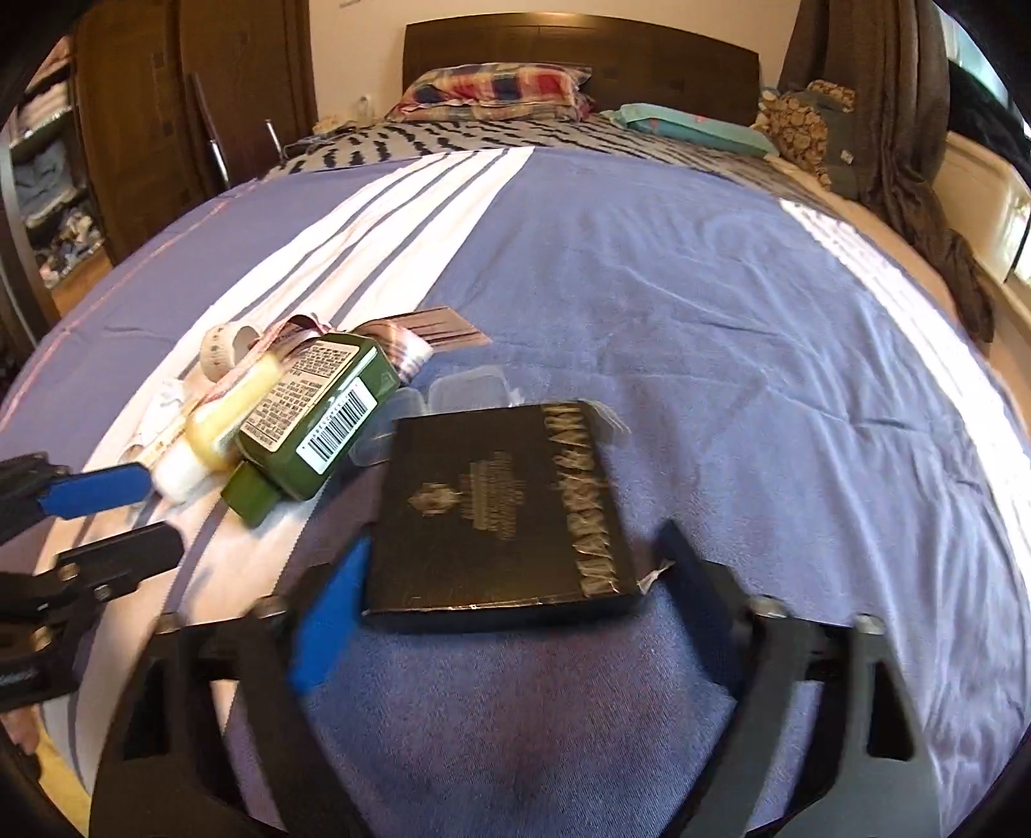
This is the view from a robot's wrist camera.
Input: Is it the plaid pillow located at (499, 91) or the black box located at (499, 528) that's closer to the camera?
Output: The black box
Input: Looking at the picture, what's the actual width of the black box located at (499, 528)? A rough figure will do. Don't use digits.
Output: Seven centimetres
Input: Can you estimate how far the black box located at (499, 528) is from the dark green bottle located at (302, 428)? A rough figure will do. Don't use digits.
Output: Seven centimetres
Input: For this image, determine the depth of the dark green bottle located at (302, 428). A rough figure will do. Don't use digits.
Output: Twelve centimetres
